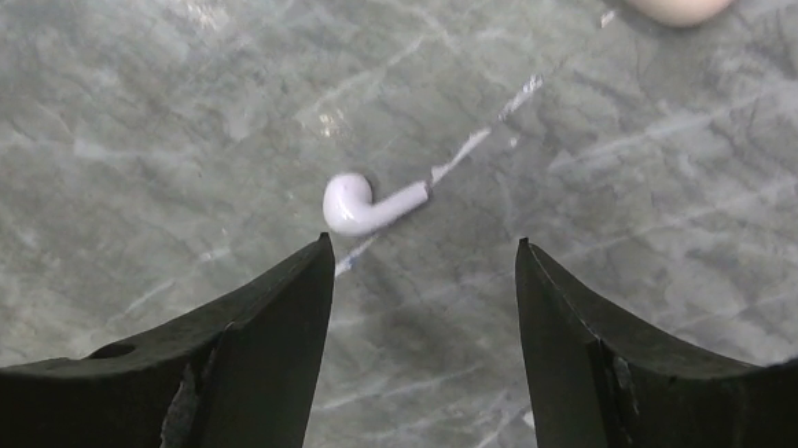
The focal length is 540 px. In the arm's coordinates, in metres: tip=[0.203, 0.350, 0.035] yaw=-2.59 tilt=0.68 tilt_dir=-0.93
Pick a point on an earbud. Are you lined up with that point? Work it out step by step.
Earbud: at (353, 216)
Going straight down, the gripper lands at: (430, 232)
Offset right in the image ≈ -0.021 m
Offset up in the image ≈ 0.008 m
Image right, in the arm's axes = (cos(yaw), sin(yaw)) = (cos(-2.59), sin(-2.59)) = (-0.852, -0.524)
Image up, in the arm's axes = (-sin(yaw), cos(yaw)) = (0.524, -0.852)
Move = offset right · image right + offset up · image up = -0.021 · (-0.852, -0.524) + 0.008 · (0.524, -0.852) = (0.022, 0.004) m
New position = tip + move = (0.203, 0.350) + (0.022, 0.004) = (0.225, 0.354) m
Distance to move = √(0.022² + 0.004²) = 0.022 m
Lined up (within 0.02 m)? 0.022 ≥ 0.02, so no
